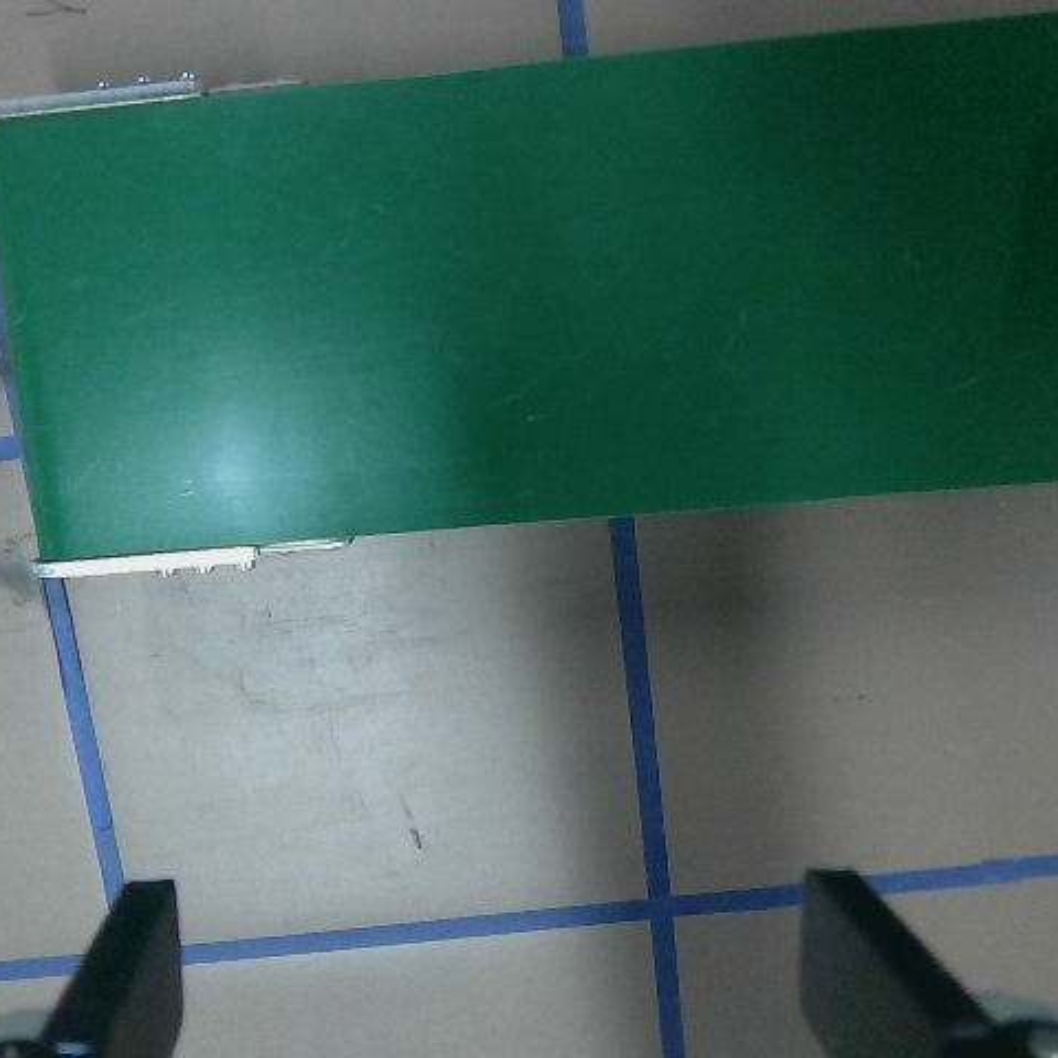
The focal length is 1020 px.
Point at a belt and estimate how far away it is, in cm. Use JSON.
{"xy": [574, 287], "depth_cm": 34.3}
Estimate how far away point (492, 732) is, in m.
0.440
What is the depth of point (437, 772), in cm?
44.4
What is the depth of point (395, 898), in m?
0.454
